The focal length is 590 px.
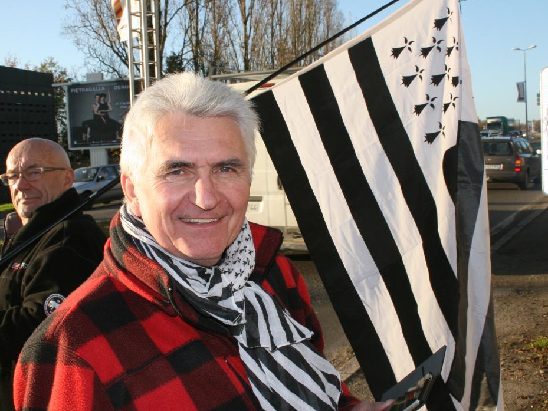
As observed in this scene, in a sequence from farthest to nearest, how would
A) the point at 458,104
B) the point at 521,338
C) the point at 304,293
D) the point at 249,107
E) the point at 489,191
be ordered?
the point at 489,191 > the point at 521,338 > the point at 458,104 > the point at 304,293 > the point at 249,107

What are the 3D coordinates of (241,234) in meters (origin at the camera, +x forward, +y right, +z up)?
(1.81, -0.10, -0.09)

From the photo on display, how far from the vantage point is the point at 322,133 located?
2551mm

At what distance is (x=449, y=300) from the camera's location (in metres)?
2.45

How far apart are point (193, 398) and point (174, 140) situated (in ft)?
2.19

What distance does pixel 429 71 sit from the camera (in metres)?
2.49

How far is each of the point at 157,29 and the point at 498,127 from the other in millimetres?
55874

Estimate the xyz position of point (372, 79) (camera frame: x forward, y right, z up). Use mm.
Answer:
(2509, 419, 539)

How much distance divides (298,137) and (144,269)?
1247mm

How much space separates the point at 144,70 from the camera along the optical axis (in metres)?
10.8

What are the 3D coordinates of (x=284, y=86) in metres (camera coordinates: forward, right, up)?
(2.53, 0.05, 0.52)

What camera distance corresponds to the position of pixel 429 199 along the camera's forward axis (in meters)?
2.49

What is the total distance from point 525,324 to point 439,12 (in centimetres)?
423

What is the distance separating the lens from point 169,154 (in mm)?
1561

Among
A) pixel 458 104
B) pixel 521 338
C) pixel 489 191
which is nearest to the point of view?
pixel 458 104

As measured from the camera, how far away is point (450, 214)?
244 centimetres

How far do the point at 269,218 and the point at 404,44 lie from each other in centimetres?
575

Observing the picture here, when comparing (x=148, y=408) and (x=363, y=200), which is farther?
(x=363, y=200)

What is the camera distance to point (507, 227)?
1256 centimetres

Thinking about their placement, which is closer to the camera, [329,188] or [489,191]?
[329,188]

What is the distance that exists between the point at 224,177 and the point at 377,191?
3.45 feet

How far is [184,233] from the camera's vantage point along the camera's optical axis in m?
1.60
